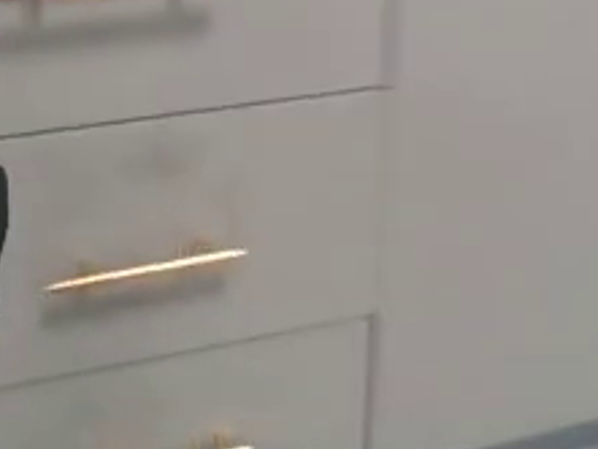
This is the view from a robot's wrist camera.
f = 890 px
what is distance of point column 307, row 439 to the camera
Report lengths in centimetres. 90.6cm.
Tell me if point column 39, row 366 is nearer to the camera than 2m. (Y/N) Y.
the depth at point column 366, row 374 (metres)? 0.878m.
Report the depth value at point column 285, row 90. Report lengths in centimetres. 67.5cm.
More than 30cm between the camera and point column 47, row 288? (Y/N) Y.
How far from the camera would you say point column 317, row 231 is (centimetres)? 75.8cm.
